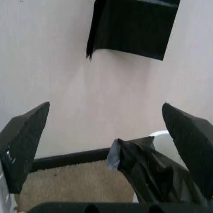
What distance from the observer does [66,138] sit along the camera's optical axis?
2.019 ft

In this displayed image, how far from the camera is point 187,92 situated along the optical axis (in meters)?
0.746

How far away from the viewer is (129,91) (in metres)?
0.634

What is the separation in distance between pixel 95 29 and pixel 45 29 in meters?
0.151

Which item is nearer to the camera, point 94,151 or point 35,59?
point 35,59

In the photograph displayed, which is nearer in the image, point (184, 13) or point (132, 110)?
point (184, 13)

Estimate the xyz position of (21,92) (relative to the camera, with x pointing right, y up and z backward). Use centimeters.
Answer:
(-28.5, 3.5, -46.1)

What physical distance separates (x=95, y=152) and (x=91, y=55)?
0.366 meters

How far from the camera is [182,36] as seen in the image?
0.590 metres

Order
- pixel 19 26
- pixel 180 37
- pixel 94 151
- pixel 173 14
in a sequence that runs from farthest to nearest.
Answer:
pixel 94 151 → pixel 180 37 → pixel 173 14 → pixel 19 26

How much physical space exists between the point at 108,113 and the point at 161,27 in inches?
12.64

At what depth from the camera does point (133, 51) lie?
525 millimetres

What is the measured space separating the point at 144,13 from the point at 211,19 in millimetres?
318

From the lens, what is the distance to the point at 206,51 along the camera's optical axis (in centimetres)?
66.2

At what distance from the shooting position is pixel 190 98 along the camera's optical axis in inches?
30.36

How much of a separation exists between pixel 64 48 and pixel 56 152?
35.3 cm

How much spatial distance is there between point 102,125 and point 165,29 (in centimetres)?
37.7

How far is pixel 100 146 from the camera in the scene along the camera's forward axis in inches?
28.07

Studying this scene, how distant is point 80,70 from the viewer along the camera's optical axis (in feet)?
1.675

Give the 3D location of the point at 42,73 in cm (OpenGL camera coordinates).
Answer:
(-21.4, 8.3, -46.0)

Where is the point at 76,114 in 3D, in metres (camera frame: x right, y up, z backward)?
(-0.123, -0.026, -0.591)

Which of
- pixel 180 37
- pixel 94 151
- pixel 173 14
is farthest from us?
pixel 94 151

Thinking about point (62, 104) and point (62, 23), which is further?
point (62, 104)
